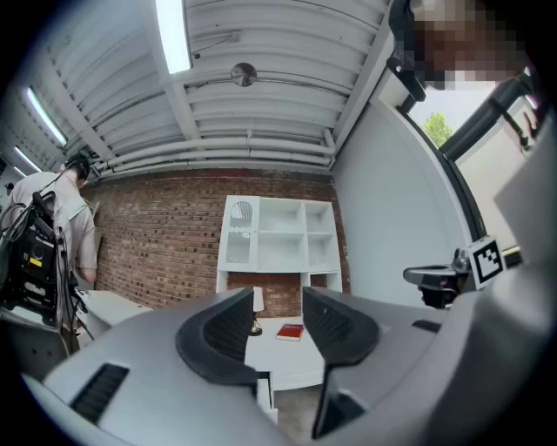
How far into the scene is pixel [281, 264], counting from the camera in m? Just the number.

1.23

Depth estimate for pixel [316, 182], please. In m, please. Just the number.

1.74

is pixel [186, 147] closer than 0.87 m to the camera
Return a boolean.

False

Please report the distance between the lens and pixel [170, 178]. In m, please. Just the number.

1.50

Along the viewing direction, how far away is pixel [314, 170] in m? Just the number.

1.77

